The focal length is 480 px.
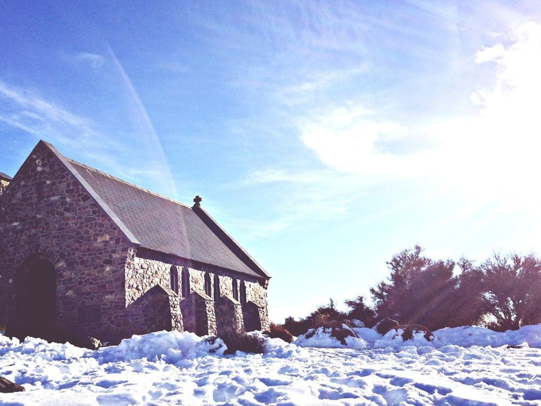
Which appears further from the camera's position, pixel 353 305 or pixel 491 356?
pixel 353 305

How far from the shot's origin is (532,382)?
7743 mm

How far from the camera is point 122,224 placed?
65.2 feet

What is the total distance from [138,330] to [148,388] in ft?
41.2

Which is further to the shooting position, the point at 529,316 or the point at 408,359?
the point at 529,316

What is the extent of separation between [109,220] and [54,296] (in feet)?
13.4

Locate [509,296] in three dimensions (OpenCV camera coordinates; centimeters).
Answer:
(1474, 582, 3023)

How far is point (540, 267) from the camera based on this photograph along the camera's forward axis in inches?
1171

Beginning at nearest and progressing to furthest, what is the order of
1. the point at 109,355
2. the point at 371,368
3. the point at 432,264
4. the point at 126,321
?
the point at 371,368, the point at 109,355, the point at 126,321, the point at 432,264

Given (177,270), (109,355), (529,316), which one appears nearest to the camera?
(109,355)

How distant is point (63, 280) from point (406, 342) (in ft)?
44.8

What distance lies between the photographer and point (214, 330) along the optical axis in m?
23.1

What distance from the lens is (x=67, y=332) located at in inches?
632

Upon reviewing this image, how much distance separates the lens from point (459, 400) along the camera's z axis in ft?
21.3

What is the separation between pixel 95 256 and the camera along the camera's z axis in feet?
63.1

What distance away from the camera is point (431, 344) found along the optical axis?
637 inches

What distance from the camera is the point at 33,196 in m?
20.6

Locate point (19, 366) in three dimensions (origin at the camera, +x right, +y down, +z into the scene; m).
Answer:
(-5.15, 3.35, 9.50)

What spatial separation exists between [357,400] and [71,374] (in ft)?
18.4

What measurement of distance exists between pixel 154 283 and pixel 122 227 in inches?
121

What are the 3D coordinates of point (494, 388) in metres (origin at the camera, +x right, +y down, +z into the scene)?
(3.41, 2.82, 7.41)

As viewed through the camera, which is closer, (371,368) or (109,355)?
(371,368)

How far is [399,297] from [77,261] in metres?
22.9
